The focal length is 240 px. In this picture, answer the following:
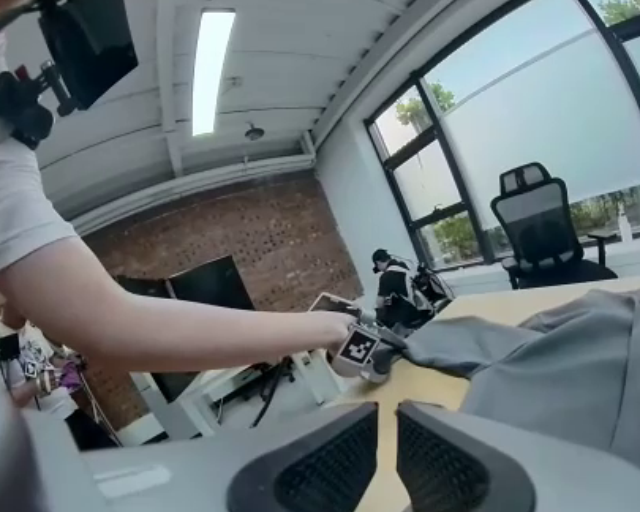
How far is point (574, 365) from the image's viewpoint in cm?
14.0

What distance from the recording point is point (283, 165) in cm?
325.7

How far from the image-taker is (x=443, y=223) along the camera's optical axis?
7.935 ft

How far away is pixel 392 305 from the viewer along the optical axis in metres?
2.11

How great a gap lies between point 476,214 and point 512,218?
33.22 inches

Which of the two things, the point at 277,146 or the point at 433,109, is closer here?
the point at 433,109

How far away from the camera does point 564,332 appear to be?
17.9 cm

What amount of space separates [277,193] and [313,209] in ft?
1.86

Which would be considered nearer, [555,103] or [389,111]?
[555,103]

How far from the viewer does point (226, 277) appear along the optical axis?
1.27 m

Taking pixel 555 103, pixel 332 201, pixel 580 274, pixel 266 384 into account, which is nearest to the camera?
pixel 580 274

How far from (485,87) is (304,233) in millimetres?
2773

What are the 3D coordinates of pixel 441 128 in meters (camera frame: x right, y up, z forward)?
(1.112, 1.302, 2.028)

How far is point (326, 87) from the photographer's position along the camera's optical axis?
251.2 centimetres

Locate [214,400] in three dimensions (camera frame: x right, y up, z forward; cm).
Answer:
(-132.1, -160.6, 251.1)

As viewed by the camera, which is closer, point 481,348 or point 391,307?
point 481,348

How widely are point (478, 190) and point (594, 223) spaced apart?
1.10 m

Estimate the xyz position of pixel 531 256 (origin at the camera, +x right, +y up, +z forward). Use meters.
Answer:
(1.316, 0.035, 1.122)

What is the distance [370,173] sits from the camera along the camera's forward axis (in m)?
2.78

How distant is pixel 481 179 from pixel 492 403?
2327mm

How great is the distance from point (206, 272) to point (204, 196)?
2.25m

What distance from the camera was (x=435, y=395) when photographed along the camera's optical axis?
0.867 feet

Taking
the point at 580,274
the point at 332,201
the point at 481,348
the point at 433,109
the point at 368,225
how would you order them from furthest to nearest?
the point at 332,201 > the point at 368,225 > the point at 433,109 > the point at 580,274 > the point at 481,348
